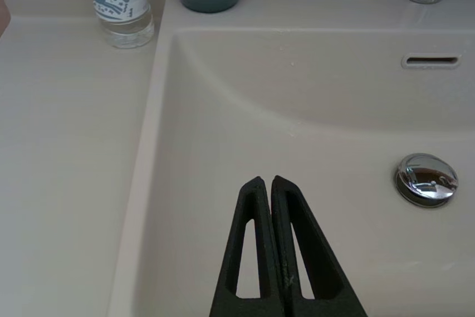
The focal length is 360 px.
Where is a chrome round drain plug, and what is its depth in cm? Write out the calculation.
Location: (425, 176)
Opposite edges: (399, 163), (451, 197)
Size in pixels = √((451 - 399)² + (197 - 163)²) = 62 px
True size ≈ 7.1 cm
Distance from the camera = focal length × true size / size in pixels = 360 × 7.1 / 62 = 41.2 cm
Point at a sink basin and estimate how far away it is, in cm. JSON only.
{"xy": [295, 96], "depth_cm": 45.2}
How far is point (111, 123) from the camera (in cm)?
41.4
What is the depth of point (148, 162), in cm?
28.3
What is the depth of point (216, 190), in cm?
39.2
